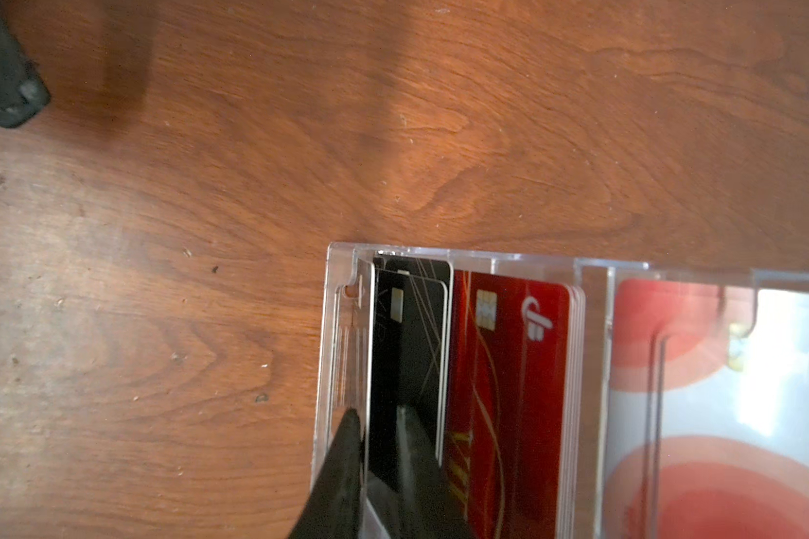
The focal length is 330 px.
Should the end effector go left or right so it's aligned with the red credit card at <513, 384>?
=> right
